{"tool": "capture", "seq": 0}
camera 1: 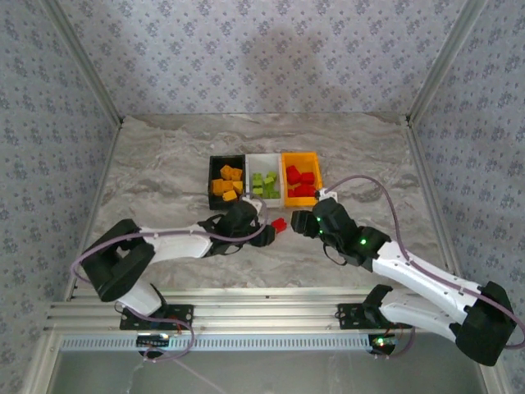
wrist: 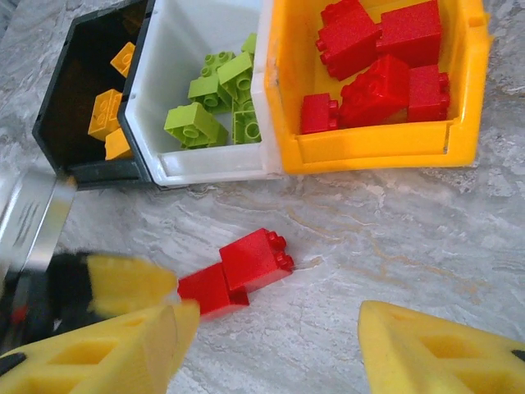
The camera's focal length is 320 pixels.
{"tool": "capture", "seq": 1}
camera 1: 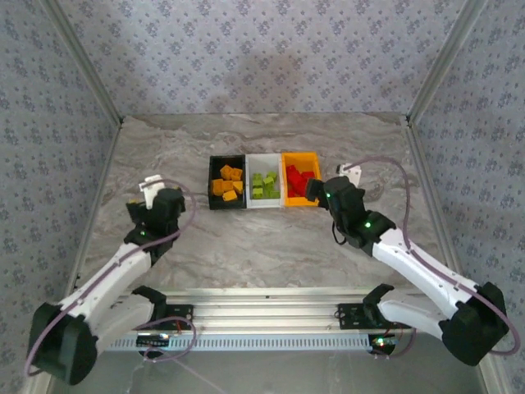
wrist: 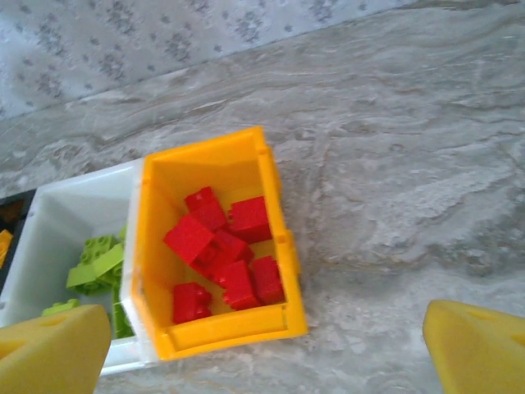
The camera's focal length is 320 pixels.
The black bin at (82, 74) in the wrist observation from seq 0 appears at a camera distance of 0.344m.
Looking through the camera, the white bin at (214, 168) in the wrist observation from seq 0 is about 0.255m away.
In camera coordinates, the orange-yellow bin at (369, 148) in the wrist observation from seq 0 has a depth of 0.205m.
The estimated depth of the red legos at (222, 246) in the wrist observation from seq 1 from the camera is 0.274m.
